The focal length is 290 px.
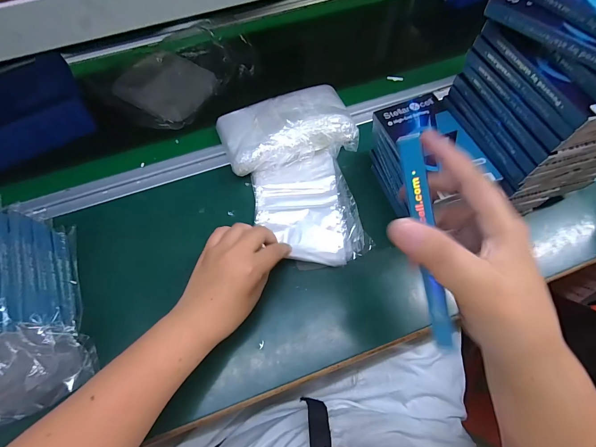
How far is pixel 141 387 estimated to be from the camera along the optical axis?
23.1 centimetres

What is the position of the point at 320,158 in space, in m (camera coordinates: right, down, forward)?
(0.032, -0.093, 0.414)

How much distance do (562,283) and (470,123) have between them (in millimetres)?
603

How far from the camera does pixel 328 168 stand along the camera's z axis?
1.328 feet

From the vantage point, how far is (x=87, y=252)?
0.35 metres

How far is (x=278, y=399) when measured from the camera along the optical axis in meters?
0.43

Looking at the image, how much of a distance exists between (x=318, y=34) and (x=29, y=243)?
71.7cm

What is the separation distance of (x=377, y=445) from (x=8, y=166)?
0.61 meters

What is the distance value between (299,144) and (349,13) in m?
0.52

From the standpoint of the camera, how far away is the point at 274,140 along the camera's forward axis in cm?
38.0

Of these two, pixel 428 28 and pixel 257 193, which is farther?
pixel 428 28

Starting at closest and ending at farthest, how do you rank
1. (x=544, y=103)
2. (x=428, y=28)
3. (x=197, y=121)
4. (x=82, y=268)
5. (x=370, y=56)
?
(x=544, y=103) → (x=82, y=268) → (x=197, y=121) → (x=428, y=28) → (x=370, y=56)

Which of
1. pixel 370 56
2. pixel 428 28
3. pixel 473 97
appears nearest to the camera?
pixel 473 97

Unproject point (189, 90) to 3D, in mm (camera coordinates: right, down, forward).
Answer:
(-173, -213, 460)

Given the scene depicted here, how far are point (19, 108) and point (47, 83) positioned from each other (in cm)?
5.4

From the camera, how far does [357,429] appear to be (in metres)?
0.32

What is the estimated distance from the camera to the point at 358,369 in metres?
0.43

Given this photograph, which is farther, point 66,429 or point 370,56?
point 370,56

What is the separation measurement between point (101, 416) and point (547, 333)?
300 millimetres

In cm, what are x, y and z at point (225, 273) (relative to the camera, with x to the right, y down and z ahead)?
(-6.6, 4.6, 26.3)

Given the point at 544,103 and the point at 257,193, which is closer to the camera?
the point at 544,103

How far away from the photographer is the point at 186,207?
386 millimetres

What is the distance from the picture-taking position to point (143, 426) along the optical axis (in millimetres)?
239
